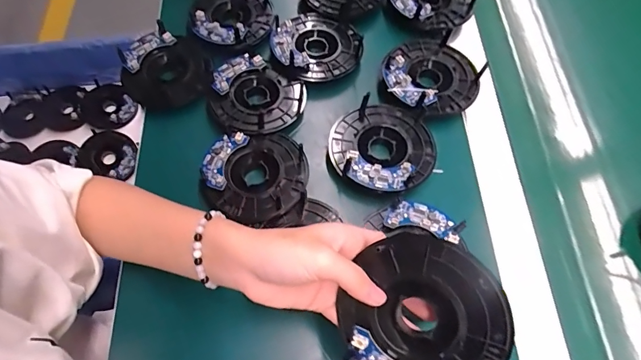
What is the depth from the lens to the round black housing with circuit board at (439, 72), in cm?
41.5
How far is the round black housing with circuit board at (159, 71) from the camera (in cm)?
44.0
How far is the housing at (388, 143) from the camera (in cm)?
38.3
